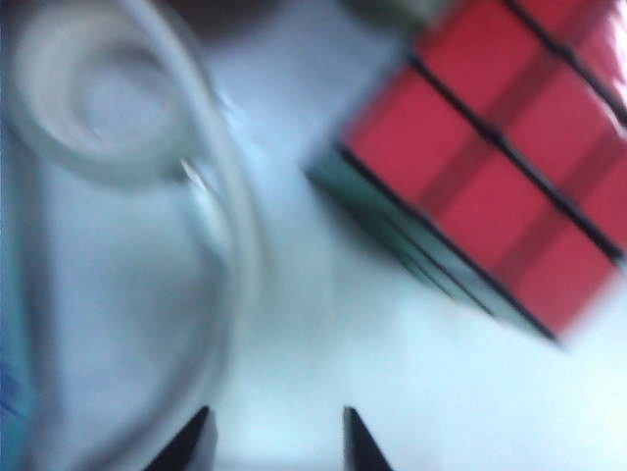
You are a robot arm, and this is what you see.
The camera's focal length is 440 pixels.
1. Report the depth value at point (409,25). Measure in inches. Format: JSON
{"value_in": 4.9}
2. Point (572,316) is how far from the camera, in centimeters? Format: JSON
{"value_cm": 7.6}
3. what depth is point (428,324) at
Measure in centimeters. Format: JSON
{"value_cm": 13.3}
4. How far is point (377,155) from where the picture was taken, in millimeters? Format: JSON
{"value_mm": 69}
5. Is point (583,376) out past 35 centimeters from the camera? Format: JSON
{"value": false}
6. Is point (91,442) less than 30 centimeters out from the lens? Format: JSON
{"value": true}
